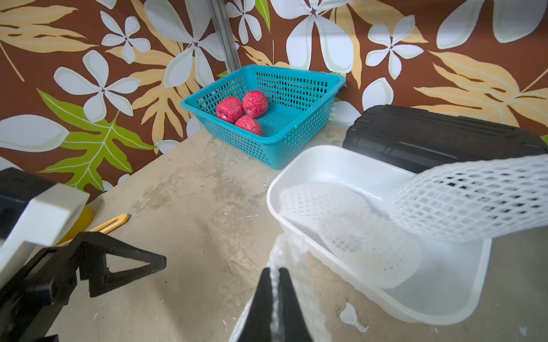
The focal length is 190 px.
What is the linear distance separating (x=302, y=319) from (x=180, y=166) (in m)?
0.50

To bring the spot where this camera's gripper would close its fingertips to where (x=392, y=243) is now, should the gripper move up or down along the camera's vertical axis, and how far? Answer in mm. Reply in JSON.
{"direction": "down", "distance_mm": 28}

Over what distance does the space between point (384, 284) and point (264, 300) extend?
19.9cm

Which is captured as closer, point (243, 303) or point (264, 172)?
point (243, 303)

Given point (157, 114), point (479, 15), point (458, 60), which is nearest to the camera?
point (479, 15)

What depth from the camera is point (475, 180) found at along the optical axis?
182 mm

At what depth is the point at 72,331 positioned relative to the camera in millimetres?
275

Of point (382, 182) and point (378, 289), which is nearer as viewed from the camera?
point (378, 289)

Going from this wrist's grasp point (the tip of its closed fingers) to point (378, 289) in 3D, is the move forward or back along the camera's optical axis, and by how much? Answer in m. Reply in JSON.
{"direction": "forward", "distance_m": 0.090}

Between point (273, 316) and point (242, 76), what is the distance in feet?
2.08

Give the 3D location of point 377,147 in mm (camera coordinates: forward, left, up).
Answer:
(315, -171, 35)

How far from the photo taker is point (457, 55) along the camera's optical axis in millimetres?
305

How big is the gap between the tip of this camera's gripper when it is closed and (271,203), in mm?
183

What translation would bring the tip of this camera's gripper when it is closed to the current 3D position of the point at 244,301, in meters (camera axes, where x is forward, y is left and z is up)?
(0.164, 0.038, -0.114)

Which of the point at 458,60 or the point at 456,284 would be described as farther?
the point at 458,60

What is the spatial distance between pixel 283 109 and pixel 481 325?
1.719ft

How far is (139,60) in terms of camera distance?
19.20 inches

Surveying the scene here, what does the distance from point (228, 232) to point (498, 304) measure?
0.35 meters

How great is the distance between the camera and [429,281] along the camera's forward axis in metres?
0.23

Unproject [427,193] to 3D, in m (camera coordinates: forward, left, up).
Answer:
(0.204, -0.164, -0.023)

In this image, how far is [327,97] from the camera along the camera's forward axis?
37.6 cm

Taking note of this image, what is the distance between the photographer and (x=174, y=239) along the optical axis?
345mm

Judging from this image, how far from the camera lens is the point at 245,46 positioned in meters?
0.60

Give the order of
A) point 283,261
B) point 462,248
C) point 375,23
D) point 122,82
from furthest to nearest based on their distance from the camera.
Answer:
point 122,82 > point 375,23 > point 462,248 > point 283,261

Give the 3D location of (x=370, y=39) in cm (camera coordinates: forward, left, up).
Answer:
(37.2, -18.8, 23.6)

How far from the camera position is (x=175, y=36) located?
1.728ft

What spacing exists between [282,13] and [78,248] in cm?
54.4
